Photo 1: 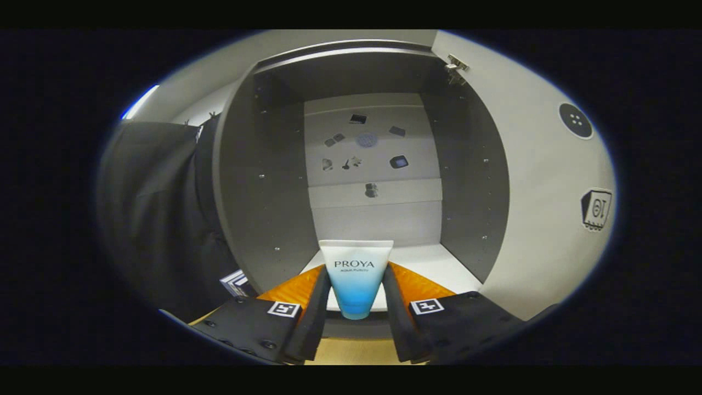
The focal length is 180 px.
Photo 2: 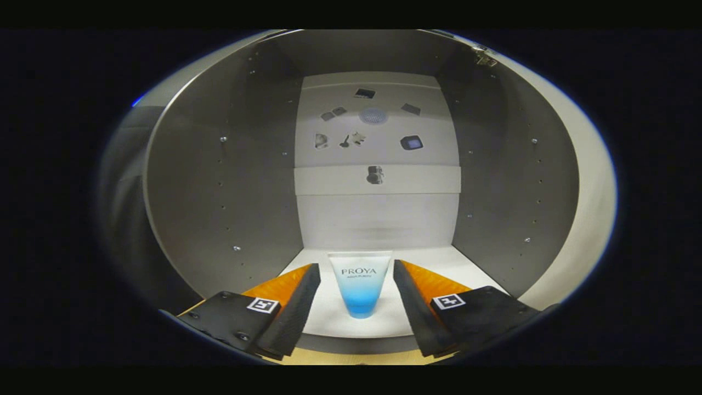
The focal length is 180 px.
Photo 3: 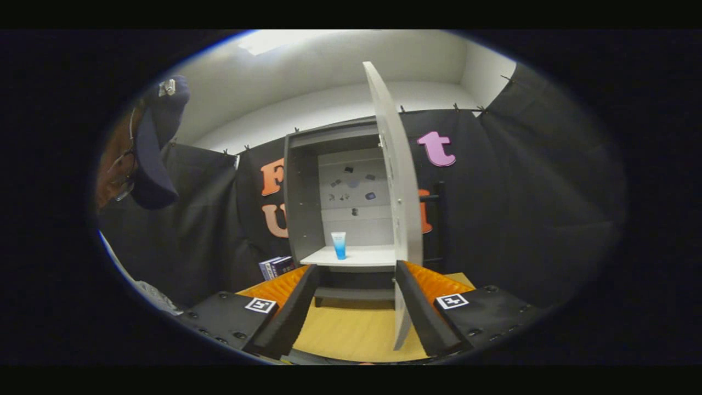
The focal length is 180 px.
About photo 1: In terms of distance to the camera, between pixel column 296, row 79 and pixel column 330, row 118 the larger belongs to pixel column 330, row 118.
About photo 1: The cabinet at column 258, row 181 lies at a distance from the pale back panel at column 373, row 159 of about 33.7 cm.
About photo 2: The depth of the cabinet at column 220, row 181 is 16.4 cm.
